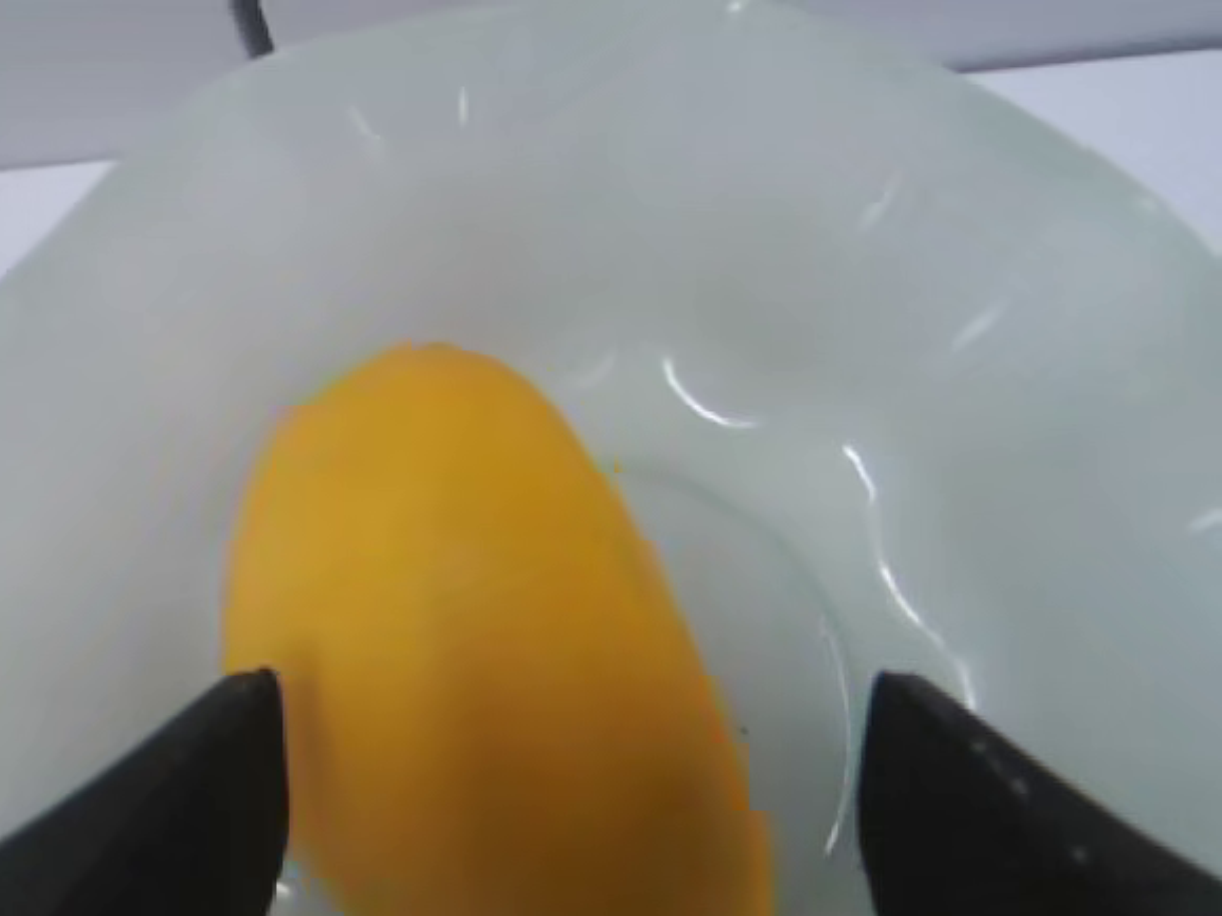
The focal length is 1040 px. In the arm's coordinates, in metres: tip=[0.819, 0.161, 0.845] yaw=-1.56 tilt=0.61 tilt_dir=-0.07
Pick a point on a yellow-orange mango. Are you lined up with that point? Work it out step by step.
Yellow-orange mango: pixel (484, 697)
Going straight down, the gripper lands at: (567, 776)
Offset right in the picture ≈ -0.010 m
Offset up in the picture ≈ 0.008 m
Picture right, in the arm's axes = (cos(yaw), sin(yaw)) = (cos(-1.56), sin(-1.56)) = (0.011, -1.000)
Picture up, in the arm's axes = (-sin(yaw), cos(yaw)) = (1.000, 0.011)
Move = offset right × picture right + offset up × picture up = -0.010 × (0.011, -1.000) + 0.008 × (1.000, 0.011) = (0.008, 0.010) m
Goal = tip + move = (0.819, 0.161) + (0.008, 0.010) = (0.827, 0.171) m
Distance to move = √(0.008² + 0.010²) = 0.013 m
Lined up (within 0.02 m)? 0.013 < 0.02, so yes
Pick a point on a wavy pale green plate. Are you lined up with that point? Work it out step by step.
Wavy pale green plate: pixel (927, 317)
Going straight down, the gripper lands at: (567, 776)
Offset right in the picture ≈ 0.059 m
Offset up in the picture ≈ 0.068 m
Picture right, in the arm's axes = (cos(yaw), sin(yaw)) = (cos(-1.56), sin(-1.56)) = (0.011, -1.000)
Picture up, in the arm's axes = (-sin(yaw), cos(yaw)) = (1.000, 0.011)
Move = offset right × picture right + offset up × picture up = 0.059 × (0.011, -1.000) + 0.068 × (1.000, 0.011) = (0.069, -0.058) m
Goal = tip + move = (0.819, 0.161) + (0.069, -0.058) = (0.888, 0.103) m
Distance to move = √(0.069² + (-0.058)²) = 0.090 m
Lined up (within 0.02 m)? 0.090 ≥ 0.02, so no
